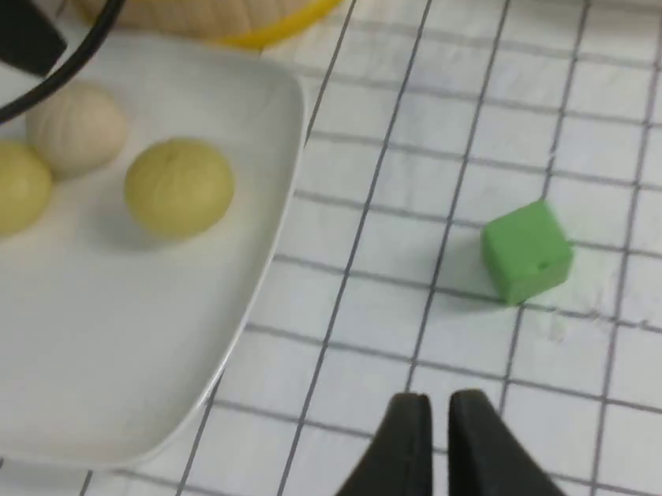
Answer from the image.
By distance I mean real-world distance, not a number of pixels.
Please compute the straight-line distance between the spot at pixel (606,229) and the spot at pixel (290,122). roughly 180 mm
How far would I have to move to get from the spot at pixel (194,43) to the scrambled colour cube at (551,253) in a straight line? not in frame
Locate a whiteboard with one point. no whiteboard visible
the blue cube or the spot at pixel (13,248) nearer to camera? not in the image
